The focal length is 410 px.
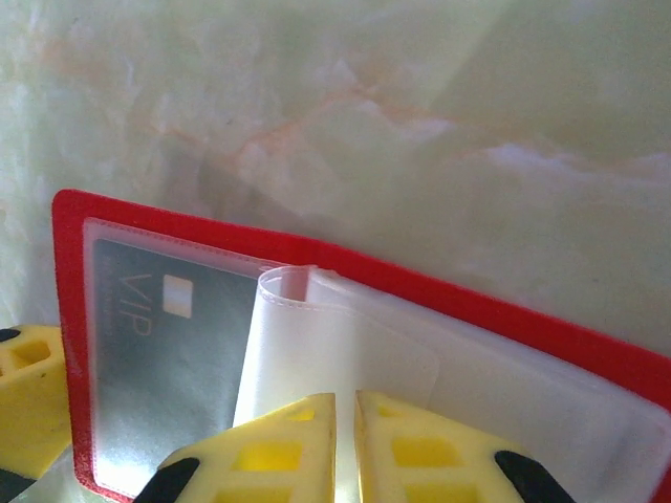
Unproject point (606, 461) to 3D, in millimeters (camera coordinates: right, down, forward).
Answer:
(47, 37, 71)

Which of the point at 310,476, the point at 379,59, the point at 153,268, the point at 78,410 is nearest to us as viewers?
the point at 310,476

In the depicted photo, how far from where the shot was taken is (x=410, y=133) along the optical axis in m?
0.09

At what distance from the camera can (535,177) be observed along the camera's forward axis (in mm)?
74

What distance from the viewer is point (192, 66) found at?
4.58 inches

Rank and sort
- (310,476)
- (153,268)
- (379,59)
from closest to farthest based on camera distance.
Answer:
(310,476) → (379,59) → (153,268)

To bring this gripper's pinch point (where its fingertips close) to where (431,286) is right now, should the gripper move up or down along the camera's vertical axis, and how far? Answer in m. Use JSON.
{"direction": "up", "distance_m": 0.029}

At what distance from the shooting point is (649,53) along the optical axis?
2.49 inches

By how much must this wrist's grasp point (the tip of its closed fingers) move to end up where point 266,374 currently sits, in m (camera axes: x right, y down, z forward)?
(-0.019, -0.006, 0.008)

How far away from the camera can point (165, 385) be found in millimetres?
119

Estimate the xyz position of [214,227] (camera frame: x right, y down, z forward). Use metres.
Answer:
(-0.032, -0.006, 0.104)

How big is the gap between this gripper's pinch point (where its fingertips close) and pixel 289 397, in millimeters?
15

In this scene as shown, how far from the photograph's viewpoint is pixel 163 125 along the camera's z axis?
0.13 meters

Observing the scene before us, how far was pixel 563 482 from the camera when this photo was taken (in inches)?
2.96

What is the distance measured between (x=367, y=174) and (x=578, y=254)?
0.04 metres

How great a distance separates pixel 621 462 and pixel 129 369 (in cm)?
12.4

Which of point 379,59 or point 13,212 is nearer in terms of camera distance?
point 379,59

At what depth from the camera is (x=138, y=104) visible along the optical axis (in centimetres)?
13.2

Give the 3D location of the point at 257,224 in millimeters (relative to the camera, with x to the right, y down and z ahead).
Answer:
(-22, -8, 113)

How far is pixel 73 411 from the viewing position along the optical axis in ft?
0.45

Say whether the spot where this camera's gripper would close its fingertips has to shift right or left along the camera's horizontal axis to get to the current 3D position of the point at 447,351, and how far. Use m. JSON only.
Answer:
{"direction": "right", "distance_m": 0.020}

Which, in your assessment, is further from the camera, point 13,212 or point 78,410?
point 13,212

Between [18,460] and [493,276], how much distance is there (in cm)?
16.9

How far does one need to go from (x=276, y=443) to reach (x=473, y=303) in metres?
0.05

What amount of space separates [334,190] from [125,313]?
7.1cm

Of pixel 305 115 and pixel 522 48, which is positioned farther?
pixel 305 115
